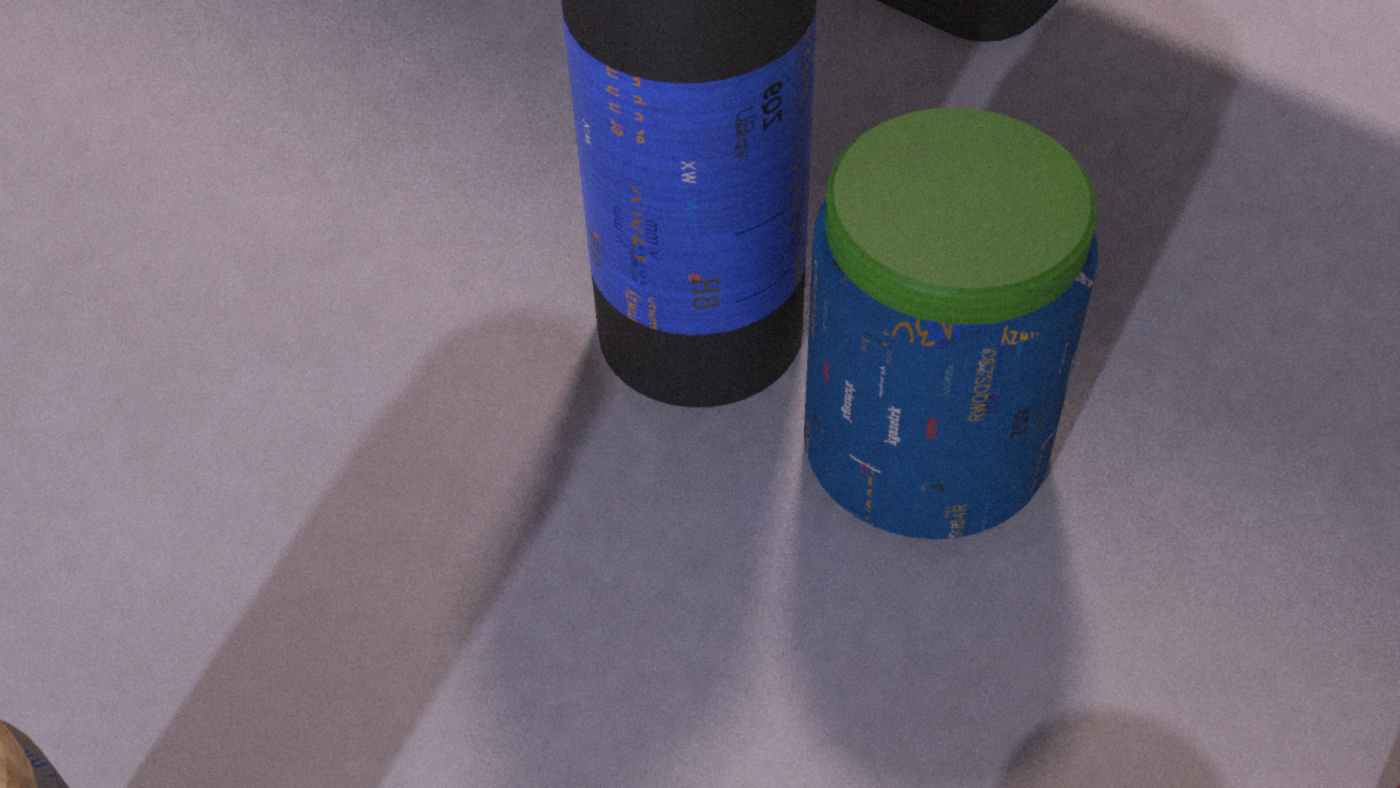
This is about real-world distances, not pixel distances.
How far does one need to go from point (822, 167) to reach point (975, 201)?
192 mm

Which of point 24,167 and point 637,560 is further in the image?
point 24,167

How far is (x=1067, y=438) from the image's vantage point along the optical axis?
56.9 cm

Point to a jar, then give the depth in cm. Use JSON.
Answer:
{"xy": [945, 319], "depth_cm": 45.7}

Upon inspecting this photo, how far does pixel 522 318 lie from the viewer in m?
0.610

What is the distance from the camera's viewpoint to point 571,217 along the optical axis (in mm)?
642

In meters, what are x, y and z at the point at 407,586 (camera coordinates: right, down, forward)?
(-0.096, 0.063, 0.538)

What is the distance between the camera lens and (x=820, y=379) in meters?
0.514

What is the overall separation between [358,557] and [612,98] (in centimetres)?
18.0

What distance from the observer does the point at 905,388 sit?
0.480m

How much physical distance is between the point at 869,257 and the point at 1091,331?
0.172 meters

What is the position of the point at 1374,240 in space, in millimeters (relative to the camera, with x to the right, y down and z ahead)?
(258, -59, 625)

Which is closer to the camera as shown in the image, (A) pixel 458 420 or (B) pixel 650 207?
(B) pixel 650 207

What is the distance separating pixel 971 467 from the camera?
1.662 ft

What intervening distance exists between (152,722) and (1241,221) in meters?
0.435

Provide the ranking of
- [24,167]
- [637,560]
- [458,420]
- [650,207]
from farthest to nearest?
[24,167] > [458,420] > [637,560] > [650,207]

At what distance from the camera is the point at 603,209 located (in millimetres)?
523

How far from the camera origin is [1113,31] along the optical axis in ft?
2.312
